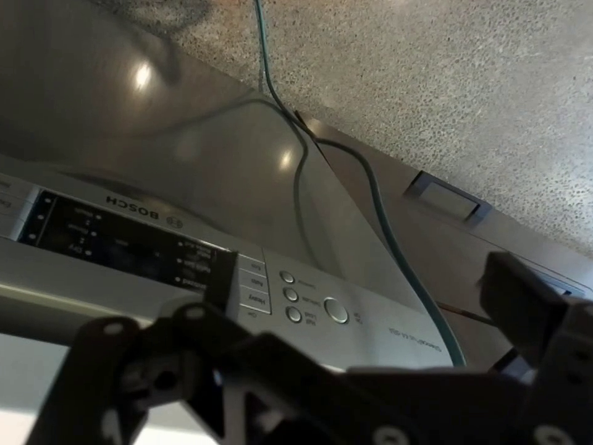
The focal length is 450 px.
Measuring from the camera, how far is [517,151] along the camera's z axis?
1.263 metres

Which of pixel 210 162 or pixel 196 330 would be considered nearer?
pixel 196 330

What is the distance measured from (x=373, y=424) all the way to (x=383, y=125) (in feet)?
3.645

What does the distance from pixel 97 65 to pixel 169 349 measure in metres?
0.541

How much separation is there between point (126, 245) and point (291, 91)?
833 millimetres

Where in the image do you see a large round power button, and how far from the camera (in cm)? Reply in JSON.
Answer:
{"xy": [336, 309], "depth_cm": 33.4}

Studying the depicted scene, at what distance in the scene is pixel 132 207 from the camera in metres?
0.287

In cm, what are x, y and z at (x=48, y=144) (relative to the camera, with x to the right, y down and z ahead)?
(-18.7, -5.9, 33.3)

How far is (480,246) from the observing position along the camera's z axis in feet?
2.720

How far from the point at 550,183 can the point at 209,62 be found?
3.372ft

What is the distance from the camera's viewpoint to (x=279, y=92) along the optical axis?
3.363ft

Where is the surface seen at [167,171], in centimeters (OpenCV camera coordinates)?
(-11.9, -4.7, 41.0)

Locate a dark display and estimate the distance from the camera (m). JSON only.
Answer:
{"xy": [117, 241], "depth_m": 0.260}

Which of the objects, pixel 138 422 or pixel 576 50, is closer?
pixel 138 422

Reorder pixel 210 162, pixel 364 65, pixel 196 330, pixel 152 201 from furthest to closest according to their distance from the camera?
1. pixel 364 65
2. pixel 210 162
3. pixel 152 201
4. pixel 196 330

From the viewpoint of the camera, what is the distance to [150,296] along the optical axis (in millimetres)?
244

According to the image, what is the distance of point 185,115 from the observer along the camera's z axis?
1.869ft

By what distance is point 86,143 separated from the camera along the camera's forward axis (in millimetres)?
368

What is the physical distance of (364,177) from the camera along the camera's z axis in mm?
786
